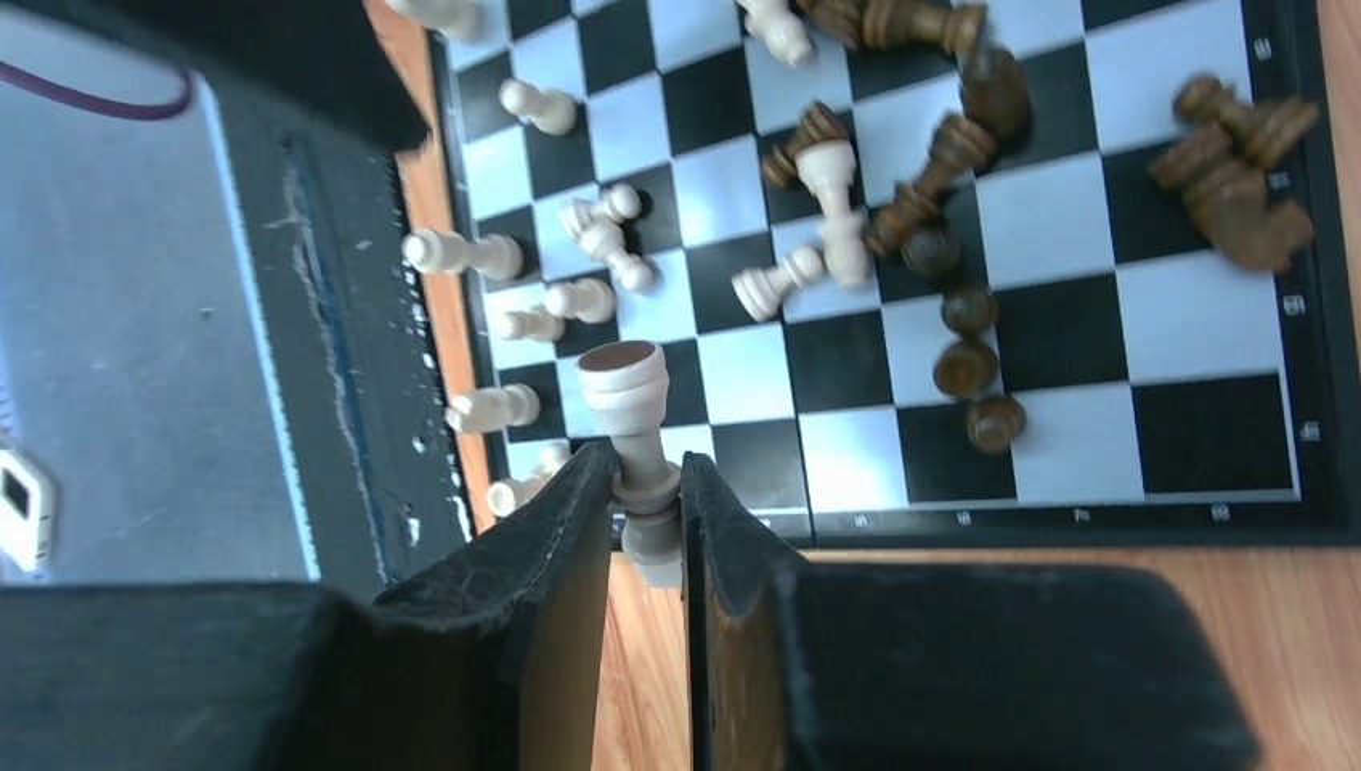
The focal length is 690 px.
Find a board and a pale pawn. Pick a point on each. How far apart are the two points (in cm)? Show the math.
Board: pixel (1178, 357), depth ≈ 18.1 cm
Pale pawn: pixel (546, 105), depth ≈ 25.2 cm
Difference in the image plane ≈ 20.4 cm
Depth difference = 25.2 - 18.1 = 7.1 cm
Straight-line distance = √(difference in the image plane² + depth difference²) = √(20.4² + 7.1²) = 21.6 cm
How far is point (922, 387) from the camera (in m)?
0.21
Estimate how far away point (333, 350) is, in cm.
35.9
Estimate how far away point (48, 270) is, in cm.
49.7
